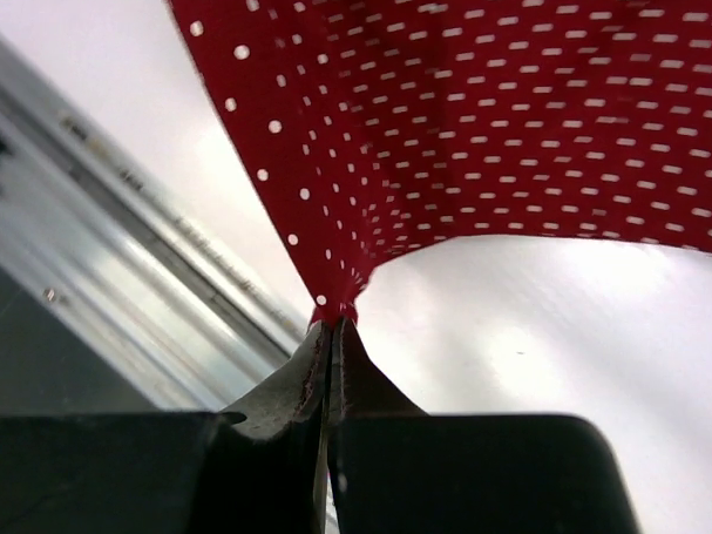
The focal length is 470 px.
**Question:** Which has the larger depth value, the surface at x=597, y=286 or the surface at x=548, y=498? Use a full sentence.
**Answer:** Depth comparison of the surface at x=597, y=286 and the surface at x=548, y=498: the farther is the surface at x=597, y=286.

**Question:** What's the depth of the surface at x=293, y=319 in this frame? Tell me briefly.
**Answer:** The surface at x=293, y=319 sits 29.6 centimeters from the camera.

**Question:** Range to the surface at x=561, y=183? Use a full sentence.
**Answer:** The distance from the camera to the surface at x=561, y=183 is 23.7 centimeters.

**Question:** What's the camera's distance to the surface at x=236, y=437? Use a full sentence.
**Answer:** The distance from the camera to the surface at x=236, y=437 is 3.9 centimeters.

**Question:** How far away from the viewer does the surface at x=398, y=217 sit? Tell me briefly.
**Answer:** The scene depth at the surface at x=398, y=217 is 25.7 centimeters.

